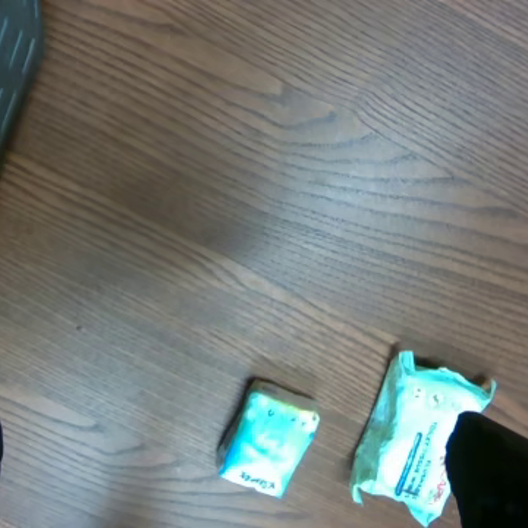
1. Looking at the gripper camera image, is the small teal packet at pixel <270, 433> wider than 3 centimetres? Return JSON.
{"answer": true}
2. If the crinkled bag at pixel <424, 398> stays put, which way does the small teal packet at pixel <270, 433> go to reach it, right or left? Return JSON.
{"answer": "right"}
